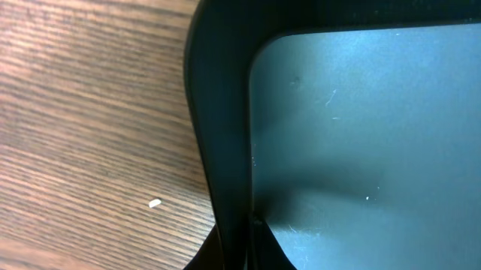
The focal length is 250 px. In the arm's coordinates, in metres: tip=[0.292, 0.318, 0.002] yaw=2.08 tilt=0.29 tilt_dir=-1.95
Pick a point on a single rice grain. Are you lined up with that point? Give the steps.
Single rice grain: at (155, 202)
Spot straight below the gripper: (238, 221)
Gap right in the image ~ -0.041 m
Gap up in the image ~ -0.001 m
Image right, in the arm's axes = (cos(yaw), sin(yaw)) = (cos(2.08), sin(2.08)) = (-0.487, 0.873)
Image up, in the arm's axes = (-sin(yaw), cos(yaw)) = (-0.873, -0.487)
Move = gap right * image right + gap up * image up = -0.041 * (-0.487, 0.873) + (-0.001) * (-0.873, -0.487) = (0.021, -0.035) m
Goal = tip + move = (0.292, 0.318) + (0.021, -0.035) = (0.313, 0.283) m
Distance to move = sqrt(0.021**2 + (-0.035)**2) = 0.041 m
Lined up (within 0.02 m)? 0.041 >= 0.02, so no
